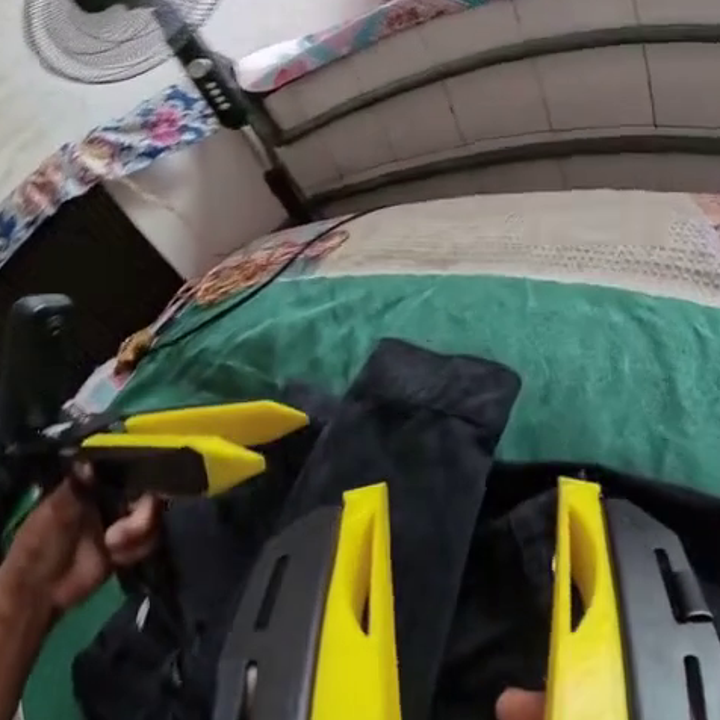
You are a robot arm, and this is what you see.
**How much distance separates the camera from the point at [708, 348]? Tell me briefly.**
24 centimetres from the camera.

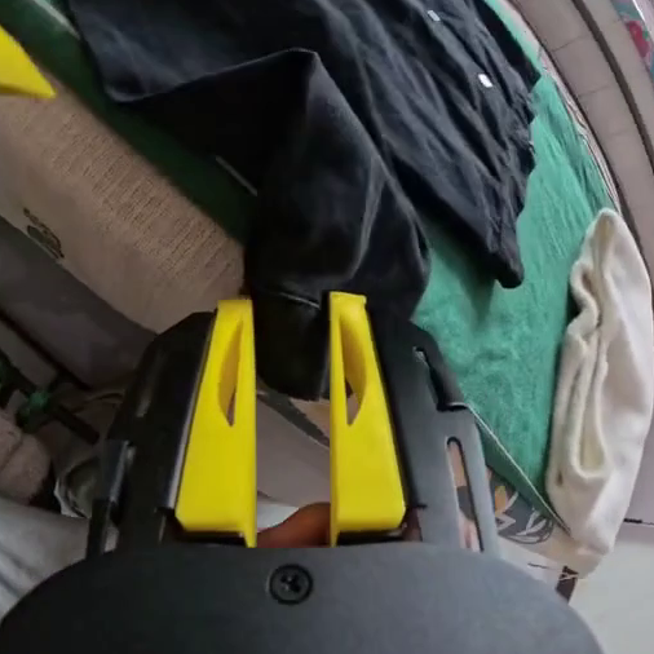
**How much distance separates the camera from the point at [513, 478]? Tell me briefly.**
36 centimetres from the camera.

